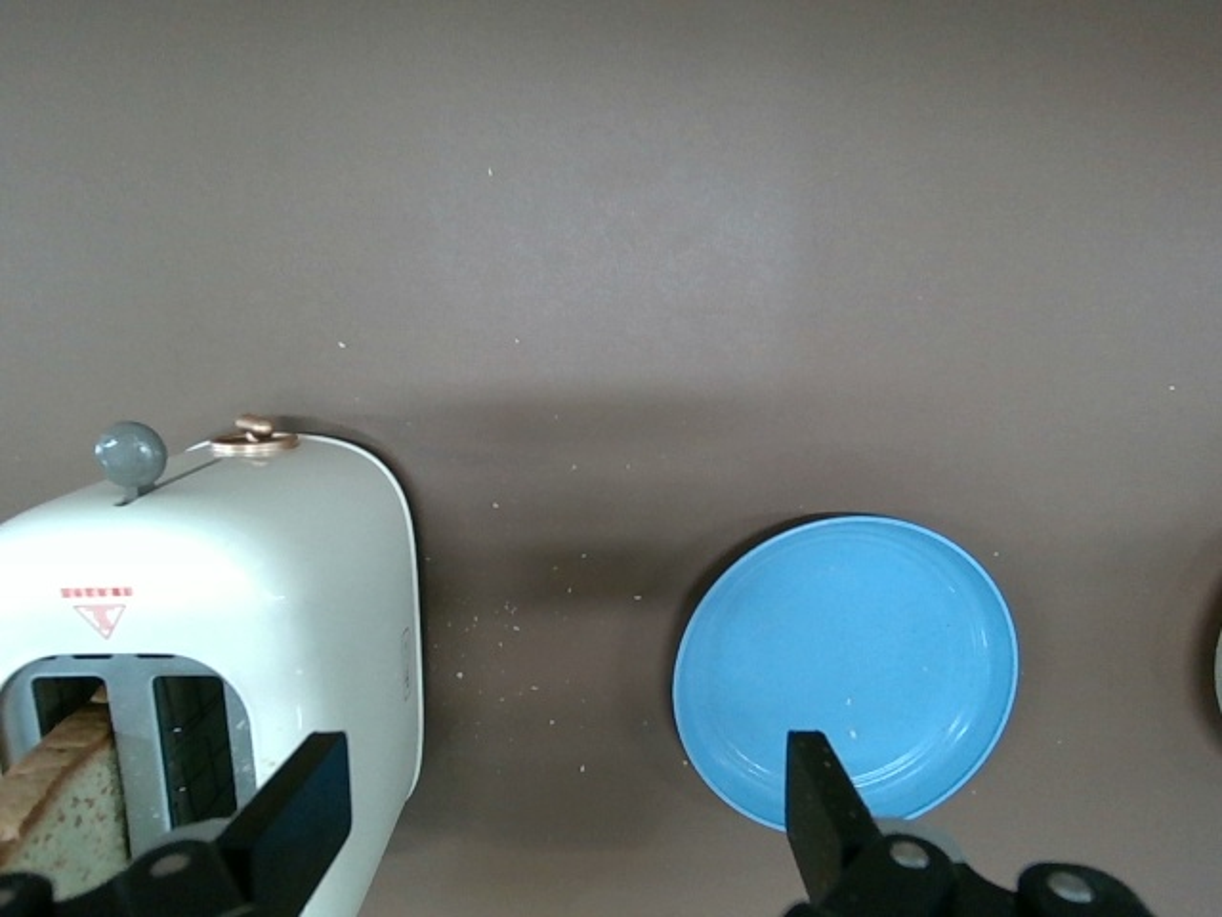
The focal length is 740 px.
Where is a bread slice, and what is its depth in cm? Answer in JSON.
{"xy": [62, 793], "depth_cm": 24.3}
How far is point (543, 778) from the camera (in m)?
0.451
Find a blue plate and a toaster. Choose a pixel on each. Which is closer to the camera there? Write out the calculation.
Blue plate: at (854, 629), depth ≈ 43.3 cm
Toaster: at (231, 591), depth ≈ 25.6 cm
Comparison: 25.6 < 43.3
Closer: toaster
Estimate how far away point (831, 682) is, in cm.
43.9
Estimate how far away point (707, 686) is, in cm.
43.1
